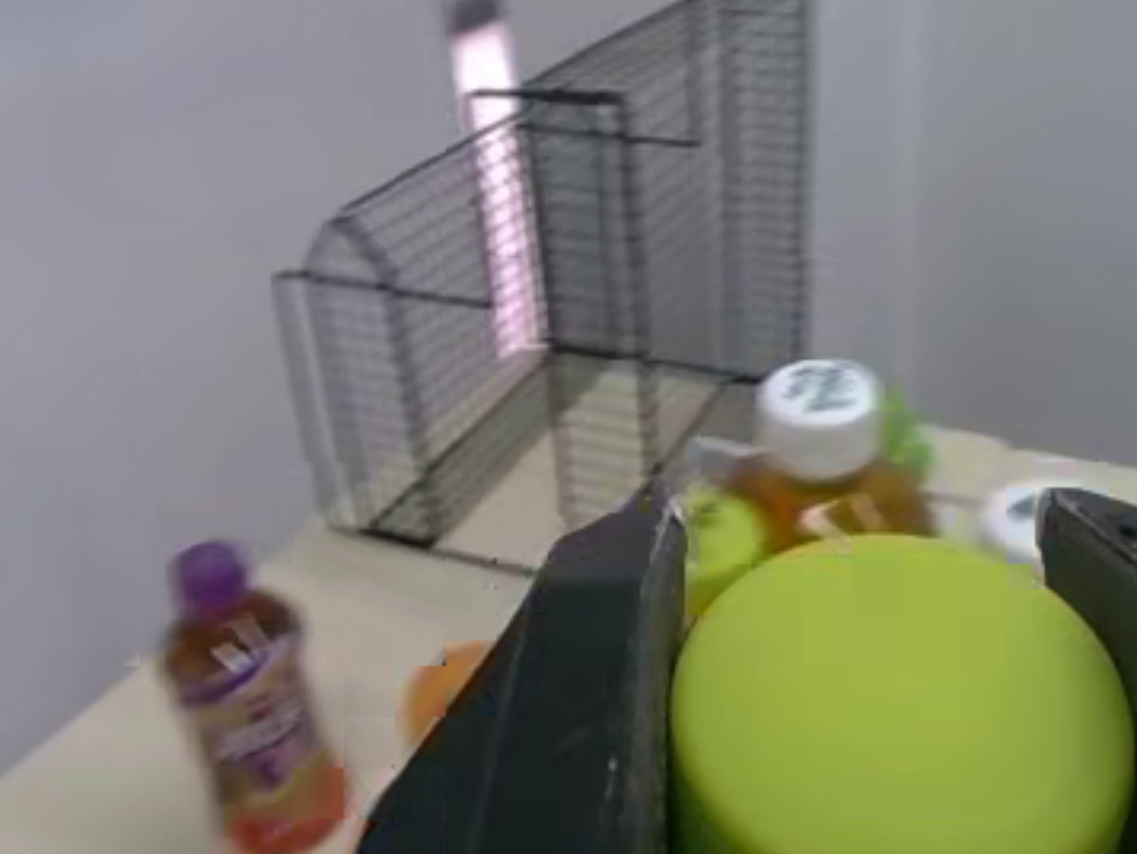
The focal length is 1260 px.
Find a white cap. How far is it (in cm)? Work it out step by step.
Position in the image: (820, 403)
Endpoints: (756, 420), (880, 420)
Apparent size = 880 - 756 = 124 px
Actual size ≈ 3.1 cm
Depth = focal length * actual size / apparent size = 1260 * 3.1 / 124 = 31.5 cm
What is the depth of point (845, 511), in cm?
32.4
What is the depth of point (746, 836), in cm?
7.2
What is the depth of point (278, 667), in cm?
52.6
